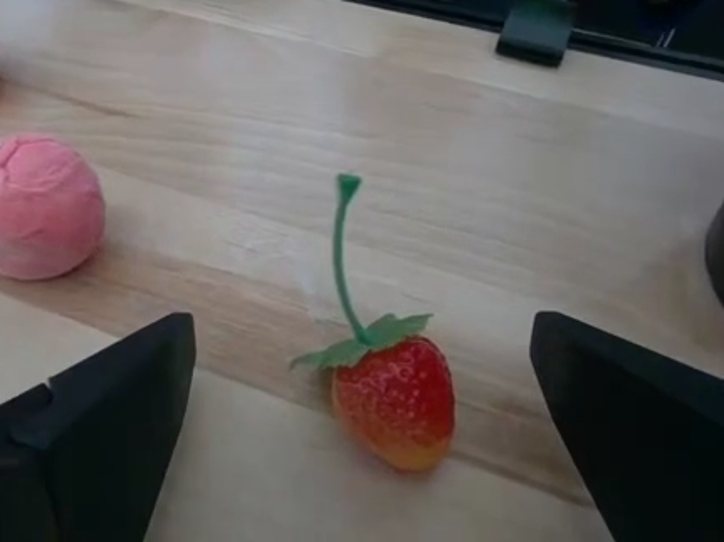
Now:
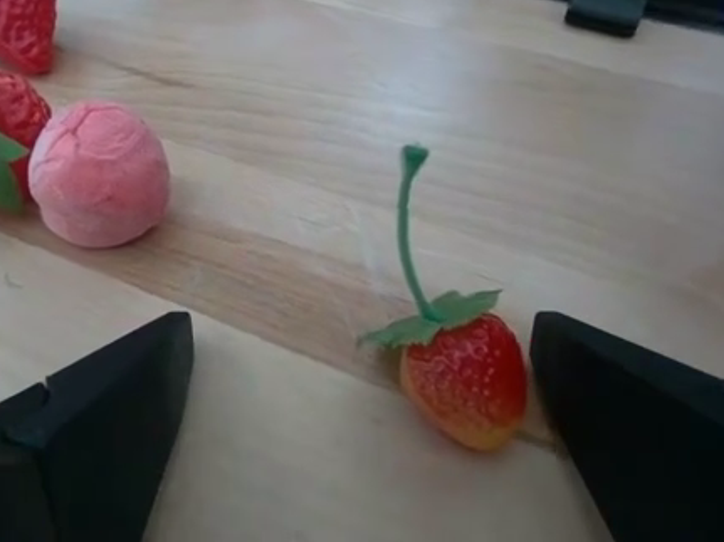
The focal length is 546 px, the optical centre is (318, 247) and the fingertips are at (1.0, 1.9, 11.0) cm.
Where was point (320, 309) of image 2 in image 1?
[254, 335]
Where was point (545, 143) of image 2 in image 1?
[477, 168]
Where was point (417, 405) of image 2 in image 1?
[348, 427]
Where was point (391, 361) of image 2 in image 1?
[324, 384]
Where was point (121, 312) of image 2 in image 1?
[55, 345]
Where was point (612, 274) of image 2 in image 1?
[539, 293]
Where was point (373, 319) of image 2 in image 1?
[308, 344]
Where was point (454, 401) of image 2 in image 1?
[381, 423]
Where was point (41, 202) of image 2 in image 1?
out of view
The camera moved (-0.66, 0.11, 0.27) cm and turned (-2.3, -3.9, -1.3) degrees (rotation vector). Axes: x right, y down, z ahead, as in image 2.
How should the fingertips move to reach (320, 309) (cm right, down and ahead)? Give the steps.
In image 1: (254, 335)
Lens distortion: small
With the camera's turn undone = (254, 335) rotated by (2.3, 3.9, 1.3) degrees = (290, 311)
Disparity in x = 290 − 320 = -30 px
Pixels from centre = 290 − 318 = -28 px
Depth = (focal length × move right − pixels from centre × move ahead) ÷ disparity = (546 × (-0.66) − (-28) × 0.27) ÷ (-30) = (-360.36 − (-7.56)) ÷ (-30) = -352.8 ÷ (-30) = 11.8 cm
Right of the camera = (x − centre x) × depth ÷ focal length = (320 − 318) × 11.8 ÷ 546 = 0.0 cm
Down from the camera = (y − centre y) × depth ÷ focal length = (309 − 247) × 11.8 ÷ 546 = 1.3 cm
From the fingertips = (right, down, depth) − fingertips = (0.0, 1.3, 11.8) − (1.0, 1.9, 11.0) = (-1.0, -0.6, 0.8) cm
Between the fingers? maybe
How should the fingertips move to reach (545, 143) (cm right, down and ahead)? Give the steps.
In image 1: (477, 168)
Lens distortion: small
With the camera's turn undone = (477, 168) rotated by (2.3, 3.9, 1.3) degrees = (521, 148)
Disparity in x = 521 − 545 = -24 px
Pixels from centre = 521 − 318 = 203 px
Depth = (focal length × move right − pixels from centre × move ahead) ÷ disparity = (546 × (-0.66) − 203 × 0.27) ÷ (-24) = (-360.36 − 54.81) ÷ (-24) = -415.17 ÷ (-24) = 17.3 cm
Right of the camera = (x − centre x) × depth ÷ focal length = (545 − 318) × 17.3 ÷ 546 = 7.2 cm
Down from the camera = (y − centre y) × depth ÷ focal length = (143 − 247) × 17.3 ÷ 546 = -3.3 cm
From the fingertips = (right, down, depth) − fingertips = (7.2, -3.3, 17.3) − (1.0, 1.9, 11.0) = (6.2, -5.2, 6.3) cm
Between the fingers? no
